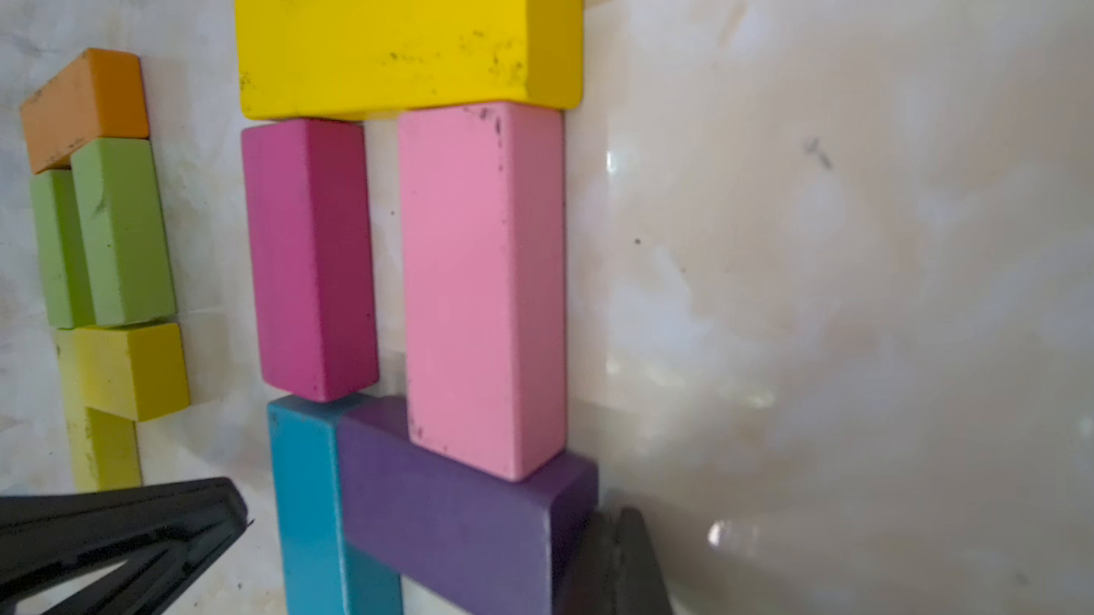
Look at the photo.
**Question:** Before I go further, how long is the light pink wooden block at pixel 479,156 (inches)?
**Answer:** 2.4

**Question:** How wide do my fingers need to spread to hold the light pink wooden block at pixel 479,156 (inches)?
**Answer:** 1.2

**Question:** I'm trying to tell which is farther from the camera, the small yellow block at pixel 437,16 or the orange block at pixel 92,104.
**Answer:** orange block

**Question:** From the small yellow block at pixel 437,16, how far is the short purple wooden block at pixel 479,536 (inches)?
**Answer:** 3.5

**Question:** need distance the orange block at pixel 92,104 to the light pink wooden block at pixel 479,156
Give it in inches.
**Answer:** 7.3

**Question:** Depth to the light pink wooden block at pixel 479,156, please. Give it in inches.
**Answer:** 3.5

